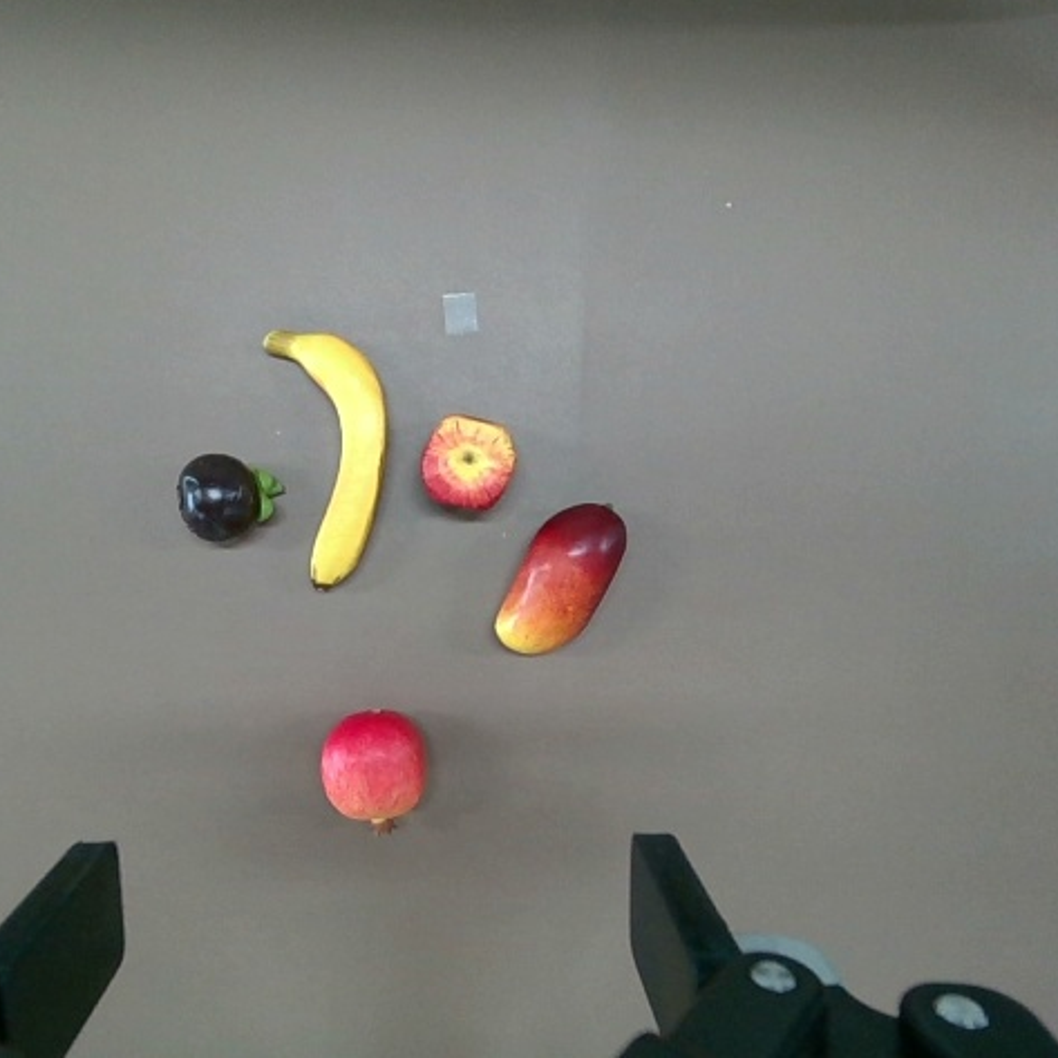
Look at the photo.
To move the banana off the picture by the shortest route, should it be slid left or right? left
If this photo were flipped top to bottom, which half would the banana appear in, left or right? left
In pixel coordinates where y counts downward from the top row, which of the banana or the long red fruit seen at (575,553) has the larger y value? the long red fruit
